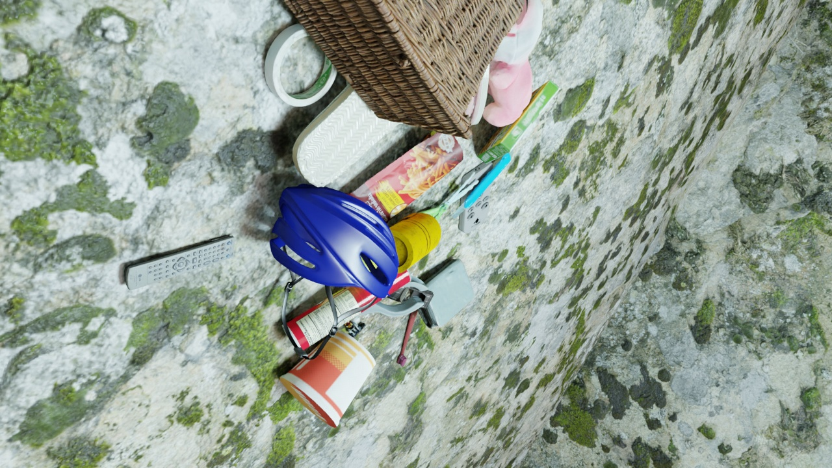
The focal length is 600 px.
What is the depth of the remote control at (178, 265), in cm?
70.8
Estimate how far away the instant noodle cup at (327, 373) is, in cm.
101.3
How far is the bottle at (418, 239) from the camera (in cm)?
97.3
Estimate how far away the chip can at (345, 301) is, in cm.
95.6
